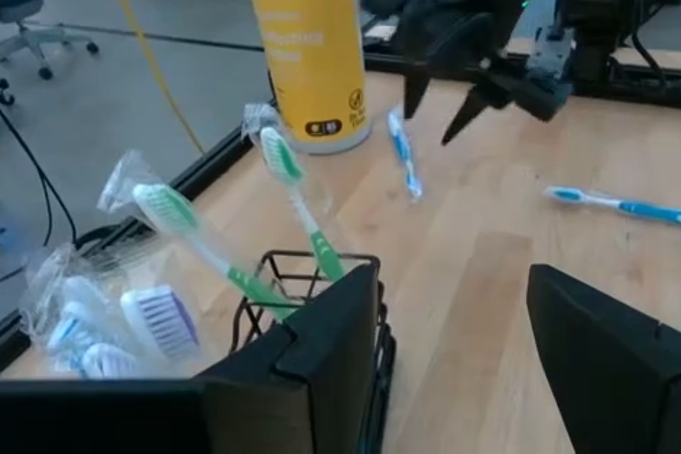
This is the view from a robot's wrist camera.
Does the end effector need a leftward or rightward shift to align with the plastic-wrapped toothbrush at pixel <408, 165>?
left
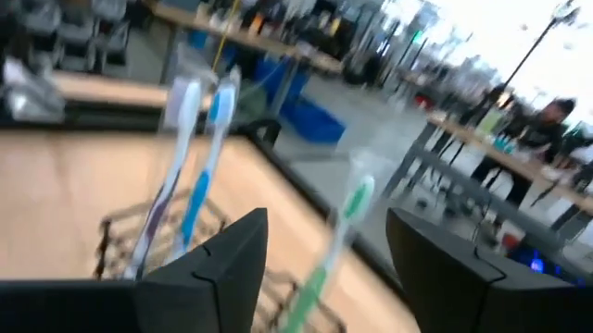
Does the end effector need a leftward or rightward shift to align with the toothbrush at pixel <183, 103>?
left
